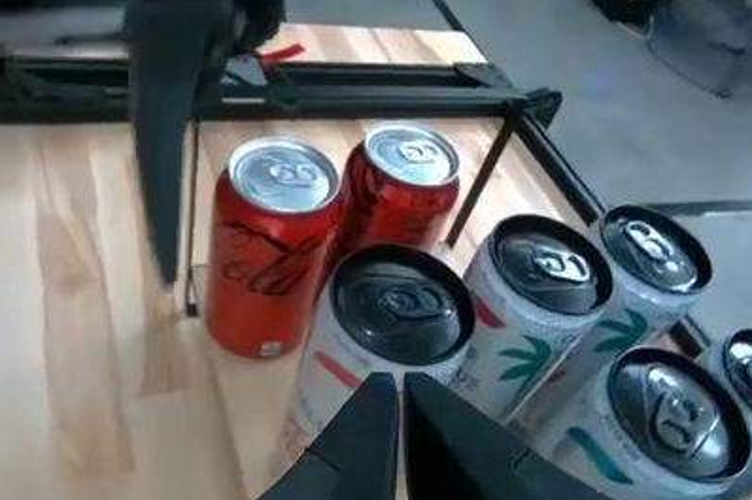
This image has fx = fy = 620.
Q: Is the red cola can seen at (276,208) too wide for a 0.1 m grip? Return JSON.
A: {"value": false}
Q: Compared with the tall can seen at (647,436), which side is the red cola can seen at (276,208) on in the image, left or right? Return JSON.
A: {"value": "left"}
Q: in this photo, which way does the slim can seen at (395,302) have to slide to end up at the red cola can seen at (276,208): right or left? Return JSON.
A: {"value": "left"}
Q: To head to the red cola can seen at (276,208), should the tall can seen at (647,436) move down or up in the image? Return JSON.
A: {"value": "up"}
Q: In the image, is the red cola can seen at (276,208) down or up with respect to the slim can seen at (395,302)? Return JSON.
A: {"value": "up"}
